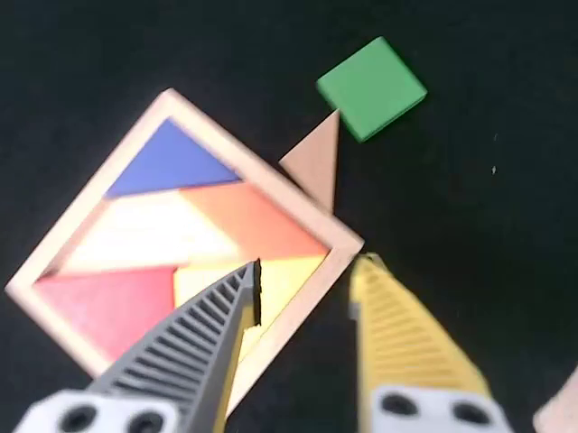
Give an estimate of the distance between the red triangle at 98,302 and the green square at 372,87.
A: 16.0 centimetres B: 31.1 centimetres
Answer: A
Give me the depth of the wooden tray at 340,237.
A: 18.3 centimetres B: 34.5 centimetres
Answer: A
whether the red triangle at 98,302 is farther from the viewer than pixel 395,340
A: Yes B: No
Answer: A
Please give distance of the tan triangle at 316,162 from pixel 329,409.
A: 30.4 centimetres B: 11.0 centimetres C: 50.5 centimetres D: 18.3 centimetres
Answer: B
